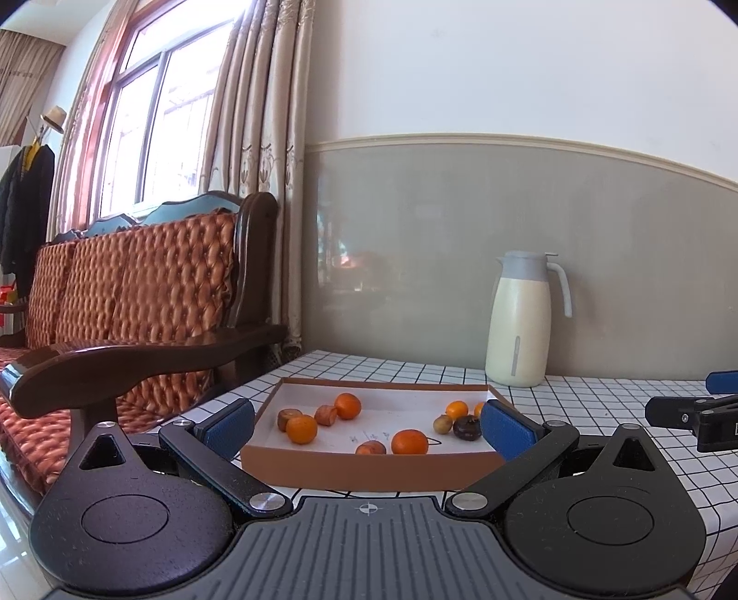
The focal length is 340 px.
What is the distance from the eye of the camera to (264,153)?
2.854ft

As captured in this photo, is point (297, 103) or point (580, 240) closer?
point (580, 240)

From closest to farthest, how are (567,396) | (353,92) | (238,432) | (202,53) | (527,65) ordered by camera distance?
(238,432) < (567,396) < (527,65) < (353,92) < (202,53)

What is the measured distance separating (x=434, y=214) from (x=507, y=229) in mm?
184

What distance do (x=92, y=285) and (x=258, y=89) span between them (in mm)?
893

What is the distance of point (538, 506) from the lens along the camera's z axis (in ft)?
0.181

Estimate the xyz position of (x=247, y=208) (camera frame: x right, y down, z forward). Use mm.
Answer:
(-294, -269, 779)

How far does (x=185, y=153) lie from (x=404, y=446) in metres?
1.428

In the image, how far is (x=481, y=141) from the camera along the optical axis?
756 millimetres

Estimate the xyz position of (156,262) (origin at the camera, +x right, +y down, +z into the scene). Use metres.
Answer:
(-0.616, -0.164, 0.859)

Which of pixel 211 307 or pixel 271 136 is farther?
pixel 271 136

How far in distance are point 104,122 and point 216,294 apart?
70.28 inches

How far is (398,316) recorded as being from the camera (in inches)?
34.48

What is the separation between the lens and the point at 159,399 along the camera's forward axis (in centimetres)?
78.3

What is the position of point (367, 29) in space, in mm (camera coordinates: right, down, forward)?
(-1, -924, 816)

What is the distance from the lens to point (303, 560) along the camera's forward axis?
45 millimetres

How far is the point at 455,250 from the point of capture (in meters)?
0.813

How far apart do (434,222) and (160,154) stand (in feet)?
4.280

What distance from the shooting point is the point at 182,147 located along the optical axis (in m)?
1.197

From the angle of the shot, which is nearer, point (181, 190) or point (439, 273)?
point (439, 273)

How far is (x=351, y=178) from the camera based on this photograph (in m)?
0.871

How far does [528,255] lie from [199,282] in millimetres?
763

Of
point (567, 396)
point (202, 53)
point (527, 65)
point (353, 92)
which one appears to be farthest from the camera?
point (202, 53)
